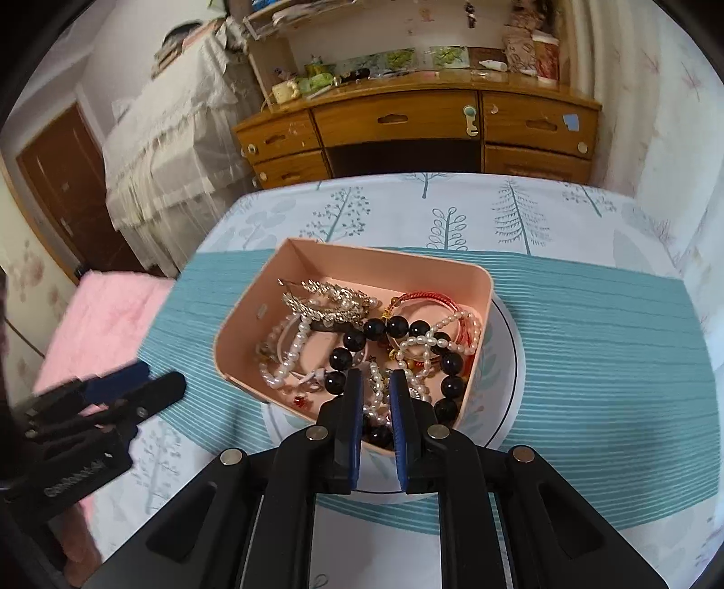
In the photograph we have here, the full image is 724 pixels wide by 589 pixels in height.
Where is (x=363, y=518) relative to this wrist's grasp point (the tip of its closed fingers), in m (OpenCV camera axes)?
(-0.008, 0.092, 0.008)

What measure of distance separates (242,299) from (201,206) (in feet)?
3.820

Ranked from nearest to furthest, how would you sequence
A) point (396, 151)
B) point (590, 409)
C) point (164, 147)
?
point (590, 409)
point (396, 151)
point (164, 147)

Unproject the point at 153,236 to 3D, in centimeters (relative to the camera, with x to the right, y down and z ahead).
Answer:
(-136.5, -45.9, 126.5)

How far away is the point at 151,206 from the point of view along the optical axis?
104.0 cm

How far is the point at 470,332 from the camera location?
0.191 meters

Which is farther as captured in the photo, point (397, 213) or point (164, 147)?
point (164, 147)

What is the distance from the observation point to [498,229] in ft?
0.839

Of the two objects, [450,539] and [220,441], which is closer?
[450,539]

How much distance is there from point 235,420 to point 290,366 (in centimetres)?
7.3

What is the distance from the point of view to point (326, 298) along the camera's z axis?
215 mm

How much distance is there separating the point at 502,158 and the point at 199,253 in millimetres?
786

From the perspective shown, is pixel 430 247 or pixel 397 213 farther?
pixel 397 213

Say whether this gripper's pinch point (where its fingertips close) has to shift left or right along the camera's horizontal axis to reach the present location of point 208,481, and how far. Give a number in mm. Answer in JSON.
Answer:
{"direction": "left", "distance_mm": 45}

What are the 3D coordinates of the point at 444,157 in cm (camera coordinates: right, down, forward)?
(20.9, -45.6, 71.8)

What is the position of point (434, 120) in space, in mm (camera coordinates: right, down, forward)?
(168, -526, 624)

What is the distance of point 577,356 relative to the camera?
164 mm

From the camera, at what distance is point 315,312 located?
0.648ft

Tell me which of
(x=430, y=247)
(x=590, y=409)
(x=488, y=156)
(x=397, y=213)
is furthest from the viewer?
(x=488, y=156)

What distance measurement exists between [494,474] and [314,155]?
0.980 metres

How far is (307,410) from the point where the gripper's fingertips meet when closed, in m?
0.082

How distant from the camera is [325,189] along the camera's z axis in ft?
1.234

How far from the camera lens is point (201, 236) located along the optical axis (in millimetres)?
1200

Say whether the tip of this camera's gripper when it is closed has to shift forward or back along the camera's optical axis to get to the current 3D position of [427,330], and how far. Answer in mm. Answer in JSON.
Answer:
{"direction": "forward", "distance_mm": 51}

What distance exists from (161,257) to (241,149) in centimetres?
104.2

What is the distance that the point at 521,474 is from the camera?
0.058m

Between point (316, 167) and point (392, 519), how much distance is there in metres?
0.986
